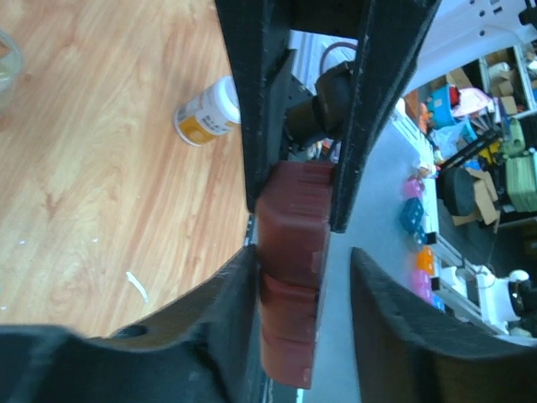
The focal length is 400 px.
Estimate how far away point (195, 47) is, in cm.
49.9
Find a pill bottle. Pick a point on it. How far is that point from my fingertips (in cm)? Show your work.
Where the fingertips would meet: pixel (302, 251), depth ≈ 14.9 cm
Pill bottle: pixel (208, 115), depth ≈ 41.0 cm
Ahead = object depth - fingertip depth = 41.0 - 14.9 = 26.1 cm
Right of the fingertips ≈ -9.9 cm
Down from the fingertips ≈ -10.9 cm
Straight-line distance = sqrt(ahead^2 + right^2 + down^2) = sqrt(26.1^2 + (-9.9)^2 + (-10.9)^2) = 30.0 cm
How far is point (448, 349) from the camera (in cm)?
6.1
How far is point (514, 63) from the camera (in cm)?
428.8
